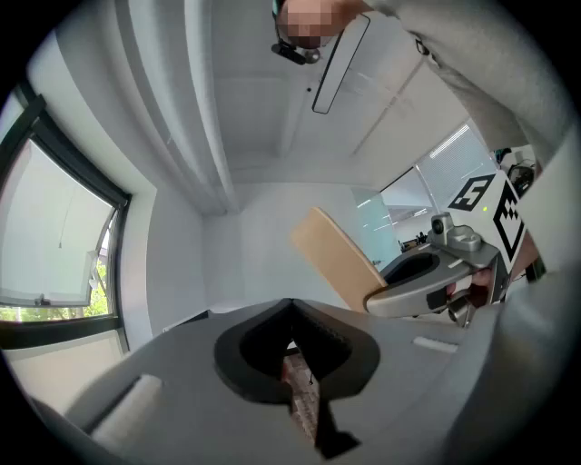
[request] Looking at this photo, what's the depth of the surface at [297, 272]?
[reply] From the lens, the surface at [297, 272] is about 1720 mm away.
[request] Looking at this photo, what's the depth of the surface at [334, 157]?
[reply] From the lens, the surface at [334, 157] is about 2632 mm away.
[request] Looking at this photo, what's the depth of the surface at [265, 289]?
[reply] From the lens, the surface at [265, 289] is about 1597 mm away.
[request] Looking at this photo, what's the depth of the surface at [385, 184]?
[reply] From the lens, the surface at [385, 184] is about 2367 mm away.
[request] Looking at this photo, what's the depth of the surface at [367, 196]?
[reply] From the lens, the surface at [367, 196] is about 2323 mm away.
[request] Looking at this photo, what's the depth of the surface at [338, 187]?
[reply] From the lens, the surface at [338, 187] is about 2248 mm away.
